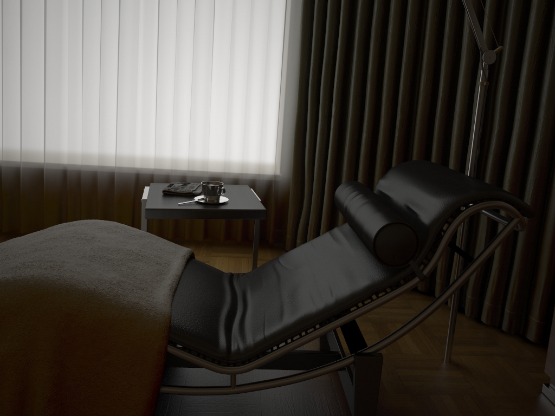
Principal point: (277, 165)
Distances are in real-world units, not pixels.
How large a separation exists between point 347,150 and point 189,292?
1.40 metres

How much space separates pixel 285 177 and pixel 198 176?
56cm

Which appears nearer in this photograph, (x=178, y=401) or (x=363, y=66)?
(x=178, y=401)

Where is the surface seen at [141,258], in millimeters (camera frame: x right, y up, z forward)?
(-434, -298, 1524)

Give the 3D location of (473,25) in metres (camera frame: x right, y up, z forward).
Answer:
(0.69, 0.49, 1.69)

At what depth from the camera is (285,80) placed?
2.95 metres

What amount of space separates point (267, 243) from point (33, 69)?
181 centimetres

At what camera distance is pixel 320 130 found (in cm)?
276

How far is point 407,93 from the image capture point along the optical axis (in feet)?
8.05

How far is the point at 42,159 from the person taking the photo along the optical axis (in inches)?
117

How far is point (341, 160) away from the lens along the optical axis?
275cm

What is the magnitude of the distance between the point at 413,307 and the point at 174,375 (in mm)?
1241

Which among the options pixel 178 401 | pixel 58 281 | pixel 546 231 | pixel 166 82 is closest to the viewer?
pixel 58 281

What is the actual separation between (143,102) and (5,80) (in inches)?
31.9

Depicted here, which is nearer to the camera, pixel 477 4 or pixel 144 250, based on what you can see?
pixel 144 250

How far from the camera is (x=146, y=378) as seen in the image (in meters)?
1.21

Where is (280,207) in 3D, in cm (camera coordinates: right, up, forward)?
(2, -28, 309)

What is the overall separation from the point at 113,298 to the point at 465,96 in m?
1.81

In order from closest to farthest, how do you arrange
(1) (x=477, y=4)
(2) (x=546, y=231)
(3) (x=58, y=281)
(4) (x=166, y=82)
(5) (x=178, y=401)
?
(3) (x=58, y=281)
(5) (x=178, y=401)
(2) (x=546, y=231)
(1) (x=477, y=4)
(4) (x=166, y=82)

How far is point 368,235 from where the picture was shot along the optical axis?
1293 millimetres

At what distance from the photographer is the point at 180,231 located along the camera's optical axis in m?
3.10

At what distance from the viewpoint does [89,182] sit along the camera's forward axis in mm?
2986

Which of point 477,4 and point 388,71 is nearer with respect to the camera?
point 477,4
